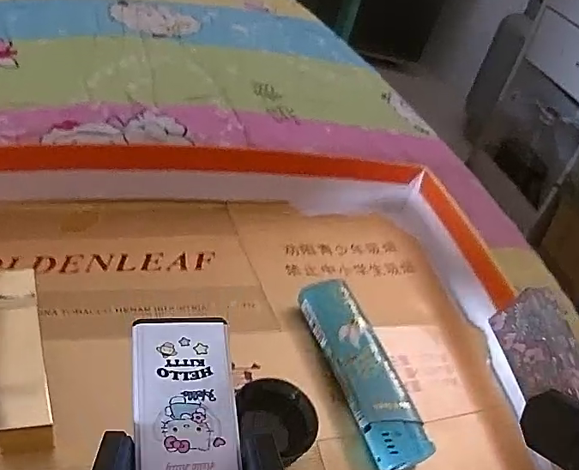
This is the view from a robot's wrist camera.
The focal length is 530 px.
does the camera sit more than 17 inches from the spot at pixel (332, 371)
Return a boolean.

False

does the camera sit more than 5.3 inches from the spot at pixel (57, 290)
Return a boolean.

True

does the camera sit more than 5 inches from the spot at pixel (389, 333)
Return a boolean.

True

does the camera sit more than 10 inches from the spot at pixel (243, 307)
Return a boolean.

False

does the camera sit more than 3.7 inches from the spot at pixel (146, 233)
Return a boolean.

True

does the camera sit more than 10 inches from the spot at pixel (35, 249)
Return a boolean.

False

